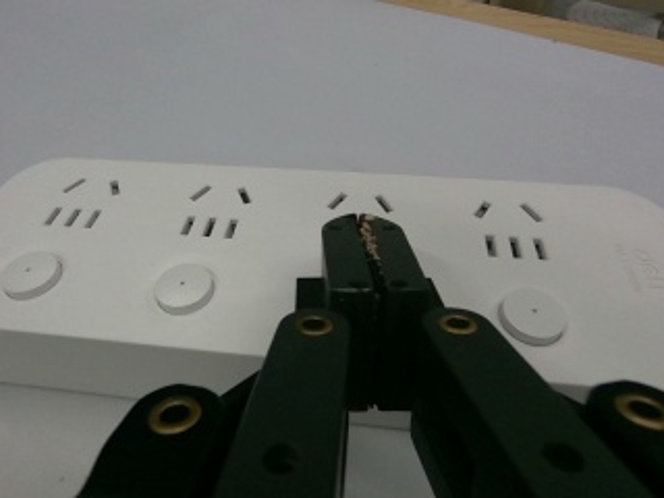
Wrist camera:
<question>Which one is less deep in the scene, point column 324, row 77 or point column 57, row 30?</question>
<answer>It looks like point column 324, row 77 is nearer.</answer>
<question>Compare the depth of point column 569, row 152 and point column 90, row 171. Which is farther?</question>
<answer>It would be point column 569, row 152.</answer>
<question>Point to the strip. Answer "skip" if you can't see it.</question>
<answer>column 191, row 208</answer>
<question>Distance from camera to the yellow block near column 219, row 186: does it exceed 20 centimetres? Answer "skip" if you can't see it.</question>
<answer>skip</answer>
